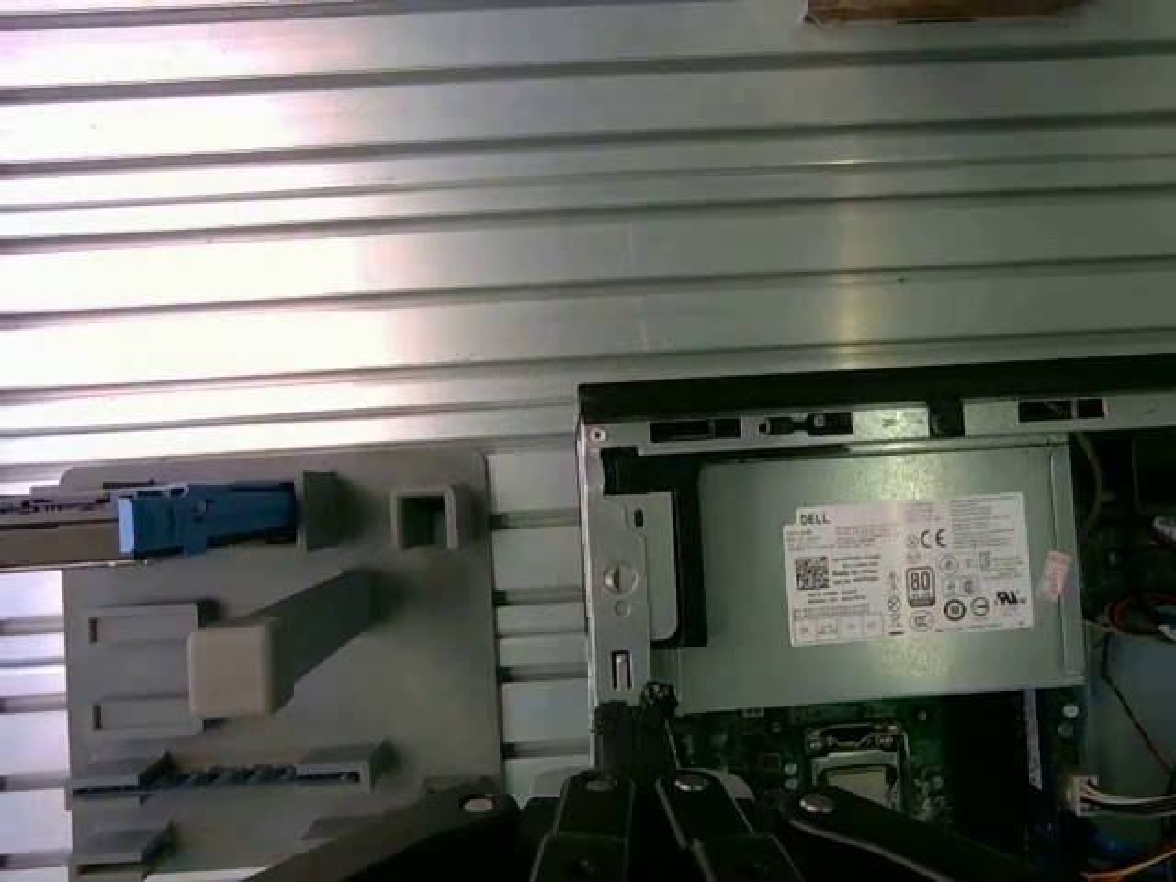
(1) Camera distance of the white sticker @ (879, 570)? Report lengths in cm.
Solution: About 22.4 centimetres.
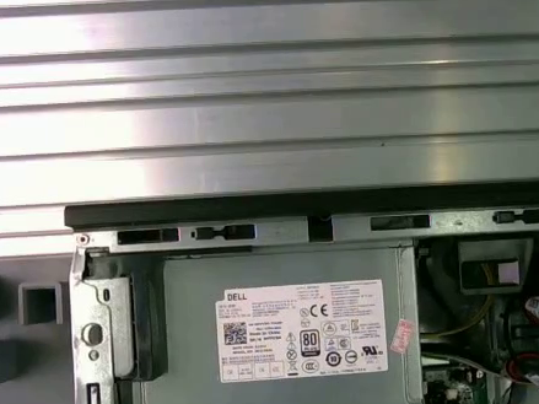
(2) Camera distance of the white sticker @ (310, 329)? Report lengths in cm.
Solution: About 22.3 centimetres.
